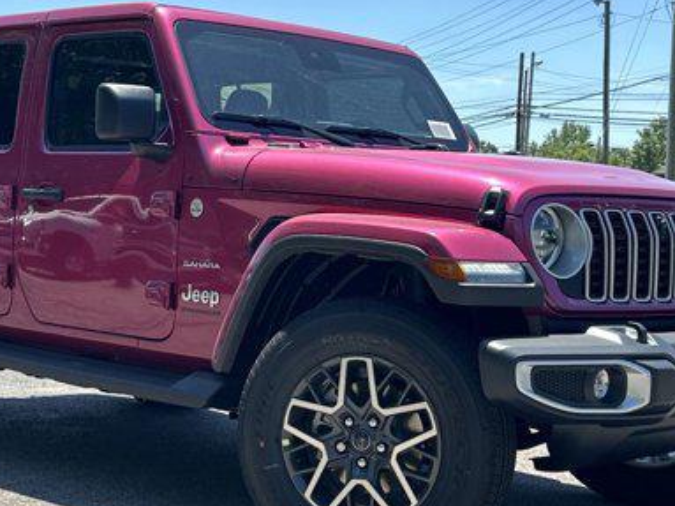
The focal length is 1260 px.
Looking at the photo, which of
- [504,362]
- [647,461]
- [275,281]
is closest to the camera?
[504,362]

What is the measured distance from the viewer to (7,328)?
5673 millimetres

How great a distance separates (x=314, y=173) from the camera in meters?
4.40

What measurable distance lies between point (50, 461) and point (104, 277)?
1307mm

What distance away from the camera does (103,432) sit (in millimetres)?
6781

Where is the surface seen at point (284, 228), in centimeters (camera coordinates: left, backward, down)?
(18, -427, -8)

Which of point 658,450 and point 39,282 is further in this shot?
point 39,282

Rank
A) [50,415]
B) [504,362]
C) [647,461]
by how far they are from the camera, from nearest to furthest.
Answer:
[504,362], [647,461], [50,415]

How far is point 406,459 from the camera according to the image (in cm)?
405

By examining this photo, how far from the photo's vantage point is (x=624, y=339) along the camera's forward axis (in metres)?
3.88

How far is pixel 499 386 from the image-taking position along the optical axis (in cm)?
374

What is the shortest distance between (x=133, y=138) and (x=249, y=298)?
85cm

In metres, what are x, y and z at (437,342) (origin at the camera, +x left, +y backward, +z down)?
(-0.31, -3.94, 0.28)

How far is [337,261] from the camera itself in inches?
178

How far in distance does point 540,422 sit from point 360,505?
689 mm

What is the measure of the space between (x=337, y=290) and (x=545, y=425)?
3.09 ft

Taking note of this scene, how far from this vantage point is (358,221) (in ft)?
13.4

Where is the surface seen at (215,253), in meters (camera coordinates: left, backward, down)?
(0.45, -4.70, 0.00)

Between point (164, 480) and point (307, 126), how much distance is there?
5.70 ft

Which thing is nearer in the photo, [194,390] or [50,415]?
[194,390]

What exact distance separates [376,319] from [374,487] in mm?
540

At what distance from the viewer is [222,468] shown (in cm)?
595

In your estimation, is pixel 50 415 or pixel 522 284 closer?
pixel 522 284
